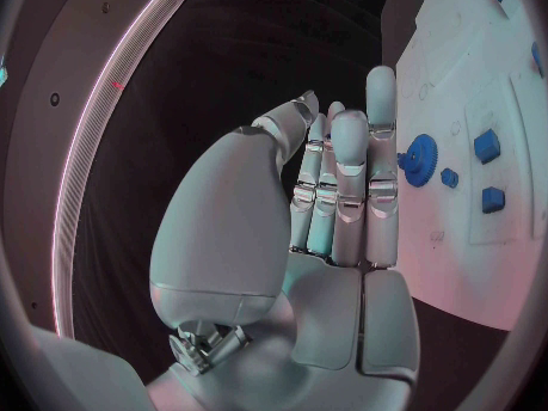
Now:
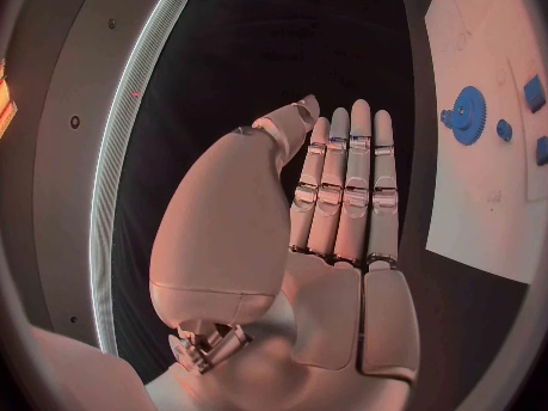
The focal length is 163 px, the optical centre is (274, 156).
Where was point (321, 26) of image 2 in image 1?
[304, 59]
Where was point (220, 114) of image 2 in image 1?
[195, 125]
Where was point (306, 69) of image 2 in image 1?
[282, 99]
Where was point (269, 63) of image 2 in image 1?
[248, 86]
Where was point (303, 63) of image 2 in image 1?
[281, 92]
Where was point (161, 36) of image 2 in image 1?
[152, 31]
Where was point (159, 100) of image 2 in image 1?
[139, 97]
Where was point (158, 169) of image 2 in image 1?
[129, 166]
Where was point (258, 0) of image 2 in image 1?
[248, 19]
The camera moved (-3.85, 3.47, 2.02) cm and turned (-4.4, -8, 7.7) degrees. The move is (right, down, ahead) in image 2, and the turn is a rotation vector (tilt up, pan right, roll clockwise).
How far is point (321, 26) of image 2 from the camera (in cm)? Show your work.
Match in image 1: (304, 59)
Lens distortion: too large to triangulate
Depth by eye ≈ 70.0 cm
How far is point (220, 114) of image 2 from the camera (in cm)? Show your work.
Match in image 1: (195, 125)
Lens distortion: too large to triangulate
Depth by eye ≈ 80.7 cm
